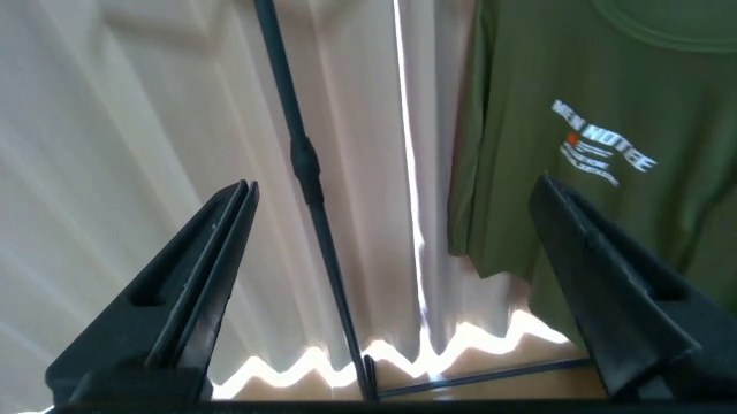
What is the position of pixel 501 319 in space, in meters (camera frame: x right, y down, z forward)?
(0.394, 0.302, 1.049)

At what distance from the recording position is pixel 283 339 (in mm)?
1060

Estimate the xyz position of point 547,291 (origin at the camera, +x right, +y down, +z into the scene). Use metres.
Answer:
(0.340, 0.145, 0.679)

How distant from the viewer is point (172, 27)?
53.7cm

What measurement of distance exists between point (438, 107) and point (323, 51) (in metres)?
0.208

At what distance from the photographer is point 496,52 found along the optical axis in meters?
0.522

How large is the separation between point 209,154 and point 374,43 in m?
0.345

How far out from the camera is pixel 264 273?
88.7 cm

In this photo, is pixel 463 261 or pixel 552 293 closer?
pixel 552 293

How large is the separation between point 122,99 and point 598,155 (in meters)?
0.697

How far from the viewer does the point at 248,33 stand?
0.518 meters

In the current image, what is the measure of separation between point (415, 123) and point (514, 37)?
19.5 centimetres

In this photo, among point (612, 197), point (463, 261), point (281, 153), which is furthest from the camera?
point (463, 261)

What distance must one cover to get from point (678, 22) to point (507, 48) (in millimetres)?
190

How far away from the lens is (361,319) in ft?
3.514

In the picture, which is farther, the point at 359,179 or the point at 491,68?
the point at 359,179

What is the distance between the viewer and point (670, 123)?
0.396 metres

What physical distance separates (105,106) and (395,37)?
48.6 cm

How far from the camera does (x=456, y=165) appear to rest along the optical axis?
2.269 feet

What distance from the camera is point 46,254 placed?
0.778 metres

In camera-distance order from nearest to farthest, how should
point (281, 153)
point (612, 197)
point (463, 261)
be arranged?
point (612, 197) → point (281, 153) → point (463, 261)

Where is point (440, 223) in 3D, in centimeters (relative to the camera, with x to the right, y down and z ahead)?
(16.6, 2.5, 78.7)
